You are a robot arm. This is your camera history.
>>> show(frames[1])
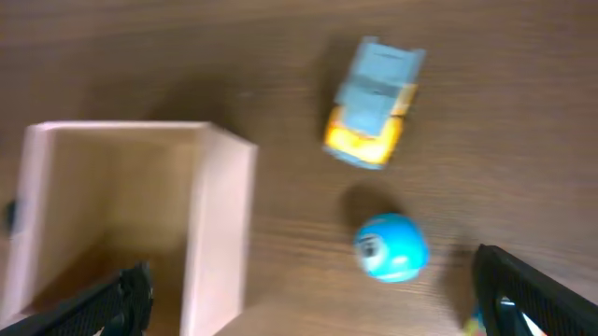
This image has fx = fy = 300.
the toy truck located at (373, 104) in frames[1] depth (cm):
24.9
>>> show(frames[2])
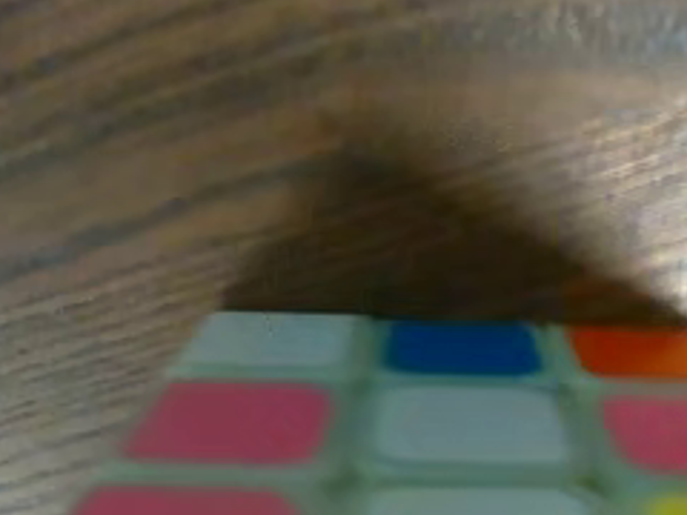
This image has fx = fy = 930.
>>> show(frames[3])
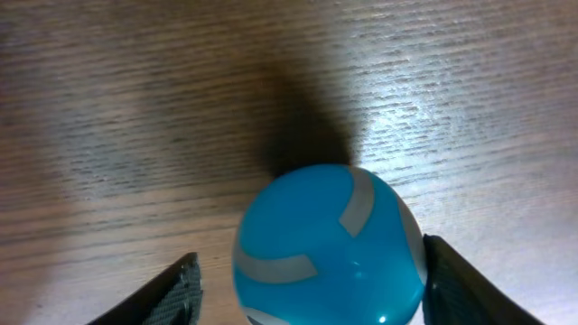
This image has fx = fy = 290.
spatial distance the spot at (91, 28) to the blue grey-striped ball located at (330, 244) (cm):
7.9
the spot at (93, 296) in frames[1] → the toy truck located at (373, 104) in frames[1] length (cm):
22.6
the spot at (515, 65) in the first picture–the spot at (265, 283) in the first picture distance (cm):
33.3
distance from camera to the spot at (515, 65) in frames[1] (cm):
29.1
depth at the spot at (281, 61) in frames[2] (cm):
9.8
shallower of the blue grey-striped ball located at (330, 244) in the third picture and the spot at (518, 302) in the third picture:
blue grey-striped ball located at (330, 244) in the third picture
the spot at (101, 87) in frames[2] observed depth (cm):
10.0
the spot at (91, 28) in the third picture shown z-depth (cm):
6.9
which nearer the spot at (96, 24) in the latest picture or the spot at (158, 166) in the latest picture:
spot at (96, 24) in the latest picture
